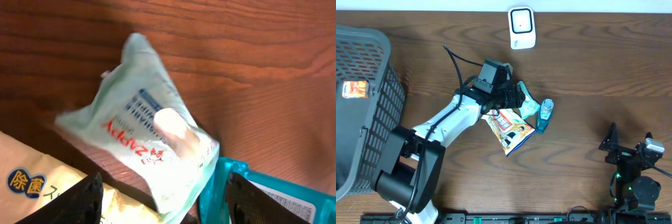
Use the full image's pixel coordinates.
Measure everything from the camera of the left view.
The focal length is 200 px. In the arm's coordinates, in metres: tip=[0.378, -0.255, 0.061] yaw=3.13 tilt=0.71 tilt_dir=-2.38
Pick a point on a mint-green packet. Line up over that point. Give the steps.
Mint-green packet: at (149, 121)
Going straight down, the gripper lands at: (122, 161)
Offset right in the picture: about 0.015 m
Offset up in the picture: about 0.028 m
Picture right, in the arm's axes = (cos(yaw), sin(yaw)) = (cos(3.13), sin(3.13)) = (-1.000, 0.012)
Picture up, in the arm's axes = (-sin(yaw), cos(yaw)) = (-0.012, -1.000)
Move = offset right * picture right + offset up * picture up = 0.015 * (-1.000, 0.012) + 0.028 * (-0.012, -1.000) = (-0.015, -0.028) m
Target = tip + move = (0.378, -0.255) + (-0.015, -0.028) = (0.363, -0.283) m
Distance to move = sqrt((-0.015)^2 + (-0.028)^2) = 0.032 m
Lined up to begin with (within 0.02 m)? 0.032 >= 0.02, so no
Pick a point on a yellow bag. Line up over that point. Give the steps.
Yellow bag: at (12, 174)
Going straight down, the gripper lands at: (122, 161)
Offset right in the picture: about -0.061 m
Offset up in the picture: about 0.002 m
Picture right, in the arm's axes = (cos(yaw), sin(yaw)) = (cos(3.13), sin(3.13)) = (-1.000, 0.012)
Picture up, in the arm's axes = (-sin(yaw), cos(yaw)) = (-0.012, -1.000)
Move = offset right * picture right + offset up * picture up = -0.061 * (-1.000, 0.012) + 0.002 * (-0.012, -1.000) = (0.061, -0.003) m
Target = tip + move = (0.378, -0.255) + (0.061, -0.003) = (0.439, -0.258) m
Distance to move = sqrt(0.061^2 + (-0.003)^2) = 0.061 m
Lined up to begin with (within 0.02 m)? 0.061 >= 0.02, so no
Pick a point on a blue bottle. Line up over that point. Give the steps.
Blue bottle: at (286, 196)
Going straight down, the gripper lands at: (122, 161)
Offset right in the picture: about 0.097 m
Offset up in the picture: about -0.023 m
Picture right, in the arm's axes = (cos(yaw), sin(yaw)) = (cos(3.13), sin(3.13)) = (-1.000, 0.012)
Picture up, in the arm's axes = (-sin(yaw), cos(yaw)) = (-0.012, -1.000)
Move = offset right * picture right + offset up * picture up = 0.097 * (-1.000, 0.012) + (-0.023) * (-0.012, -1.000) = (-0.097, 0.024) m
Target = tip + move = (0.378, -0.255) + (-0.097, 0.024) = (0.281, -0.231) m
Distance to move = sqrt((-0.097)^2 + 0.024^2) = 0.100 m
Lined up to begin with (within 0.02 m)? 0.100 >= 0.02, so no
